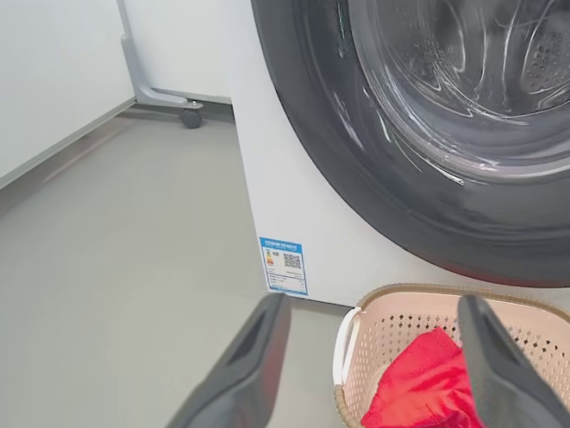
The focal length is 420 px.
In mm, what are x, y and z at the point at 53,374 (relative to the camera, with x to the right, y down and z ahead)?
(-296, 210, 612)

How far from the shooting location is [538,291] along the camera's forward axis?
1.599 feet

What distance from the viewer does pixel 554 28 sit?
0.371m

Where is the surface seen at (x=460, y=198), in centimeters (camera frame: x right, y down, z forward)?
(19.1, -1.7, 44.1)

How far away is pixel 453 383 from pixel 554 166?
0.802ft

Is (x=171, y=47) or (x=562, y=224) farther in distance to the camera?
(x=171, y=47)

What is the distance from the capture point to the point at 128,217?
0.909m

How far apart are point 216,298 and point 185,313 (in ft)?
0.161

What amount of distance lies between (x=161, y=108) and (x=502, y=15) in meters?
1.093

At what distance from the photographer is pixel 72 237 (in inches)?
34.29

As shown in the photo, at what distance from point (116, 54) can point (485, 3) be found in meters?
1.021

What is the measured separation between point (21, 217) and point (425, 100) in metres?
0.829

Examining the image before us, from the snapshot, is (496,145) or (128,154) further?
(128,154)

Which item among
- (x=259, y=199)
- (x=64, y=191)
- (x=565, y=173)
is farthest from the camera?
(x=64, y=191)

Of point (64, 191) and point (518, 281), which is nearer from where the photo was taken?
point (518, 281)

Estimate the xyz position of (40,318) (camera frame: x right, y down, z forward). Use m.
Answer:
(-0.352, 0.156, 0.701)

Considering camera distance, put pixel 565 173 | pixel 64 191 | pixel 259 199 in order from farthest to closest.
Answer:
pixel 64 191
pixel 259 199
pixel 565 173

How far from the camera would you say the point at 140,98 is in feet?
4.307

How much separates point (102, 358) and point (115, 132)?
761 millimetres

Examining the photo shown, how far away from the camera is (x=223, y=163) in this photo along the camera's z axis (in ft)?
3.492

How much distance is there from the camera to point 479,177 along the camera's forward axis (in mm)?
437

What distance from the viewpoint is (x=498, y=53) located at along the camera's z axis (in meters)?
0.408

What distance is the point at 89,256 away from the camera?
0.818m
